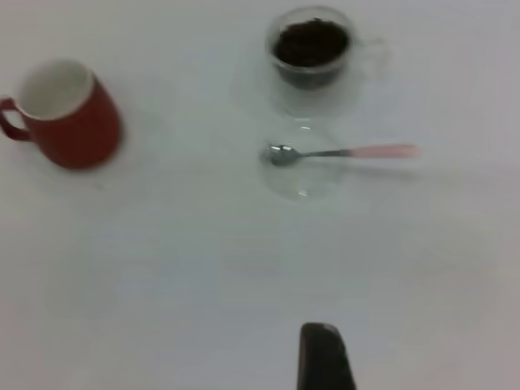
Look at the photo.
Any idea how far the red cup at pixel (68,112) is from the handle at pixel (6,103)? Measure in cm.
10.6
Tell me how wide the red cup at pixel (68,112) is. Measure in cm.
10.9
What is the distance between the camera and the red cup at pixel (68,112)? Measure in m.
0.529
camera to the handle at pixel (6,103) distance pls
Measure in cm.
59.5
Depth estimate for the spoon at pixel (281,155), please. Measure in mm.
565
